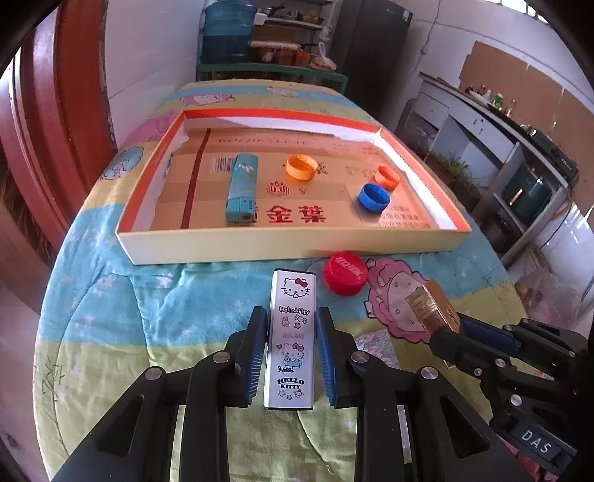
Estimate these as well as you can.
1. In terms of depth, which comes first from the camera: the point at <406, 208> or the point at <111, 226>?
the point at <111, 226>
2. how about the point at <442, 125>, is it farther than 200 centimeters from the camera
nope
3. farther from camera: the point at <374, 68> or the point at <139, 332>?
the point at <374, 68>
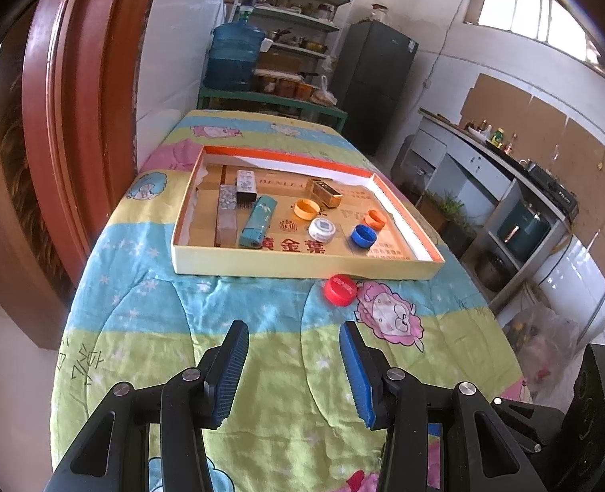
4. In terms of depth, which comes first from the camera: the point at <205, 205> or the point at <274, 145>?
the point at <205, 205>
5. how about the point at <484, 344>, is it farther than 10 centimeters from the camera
yep
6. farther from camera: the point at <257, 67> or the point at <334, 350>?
the point at <257, 67>
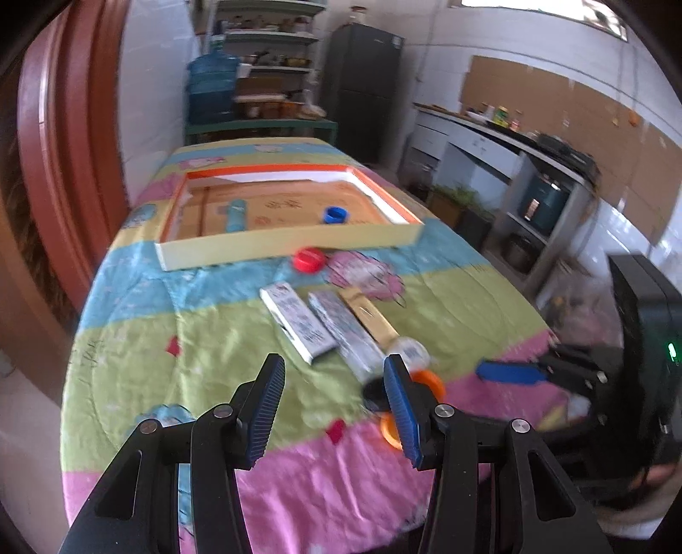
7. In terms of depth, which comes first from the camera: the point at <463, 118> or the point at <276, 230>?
the point at <276, 230>
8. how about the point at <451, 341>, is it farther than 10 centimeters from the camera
yep
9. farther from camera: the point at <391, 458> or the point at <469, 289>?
the point at <469, 289>
